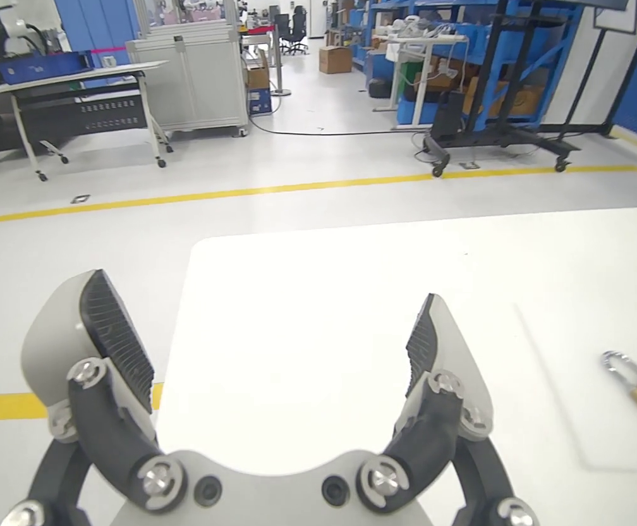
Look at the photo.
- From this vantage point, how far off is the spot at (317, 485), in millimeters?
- 58 millimeters
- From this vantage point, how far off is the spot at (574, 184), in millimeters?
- 2135 millimeters
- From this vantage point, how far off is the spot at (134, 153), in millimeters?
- 2730 millimeters
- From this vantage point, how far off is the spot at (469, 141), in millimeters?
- 2511 millimeters
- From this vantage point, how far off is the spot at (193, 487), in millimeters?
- 54 millimeters
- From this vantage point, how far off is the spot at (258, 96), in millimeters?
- 3409 millimeters
